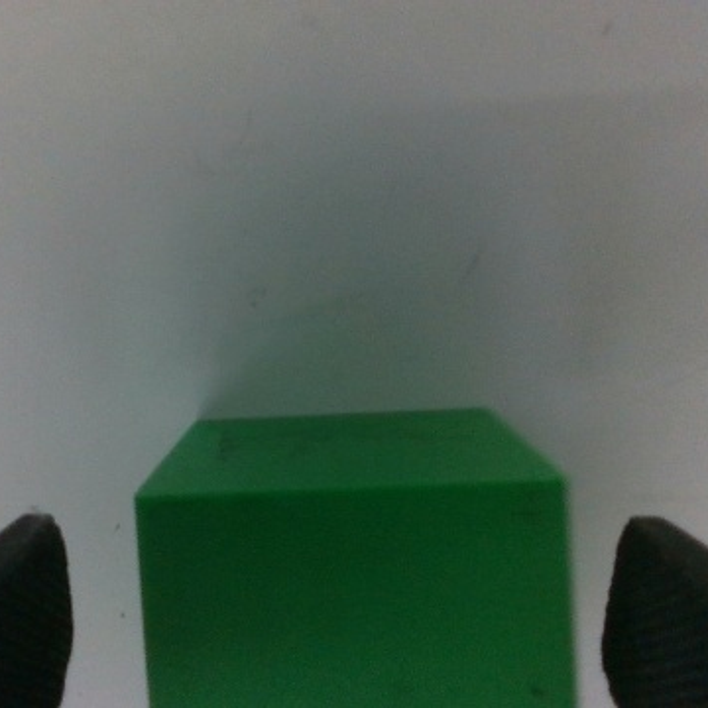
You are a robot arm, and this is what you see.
Operator: Is the green cube less than 4 cm from where the fingers end? True or false?
Robot: True.
